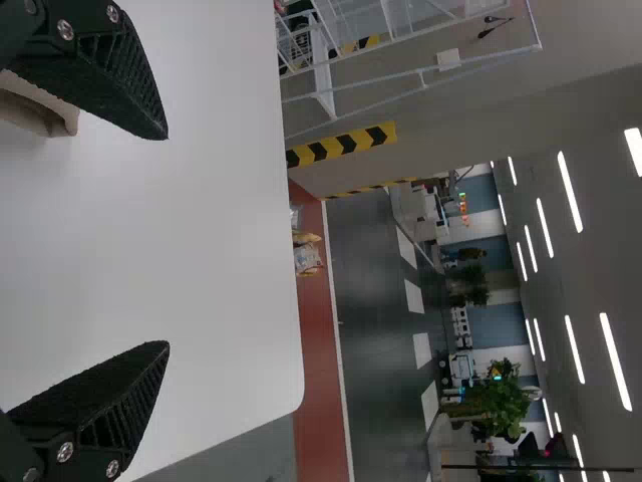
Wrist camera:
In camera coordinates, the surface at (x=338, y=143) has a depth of 243.1 cm.
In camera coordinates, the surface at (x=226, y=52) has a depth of 53.6 cm.
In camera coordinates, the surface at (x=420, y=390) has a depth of 628.0 cm.
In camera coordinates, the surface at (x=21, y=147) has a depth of 25.3 cm.
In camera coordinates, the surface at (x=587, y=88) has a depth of 204.7 cm.
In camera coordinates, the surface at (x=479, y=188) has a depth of 1092.4 cm.
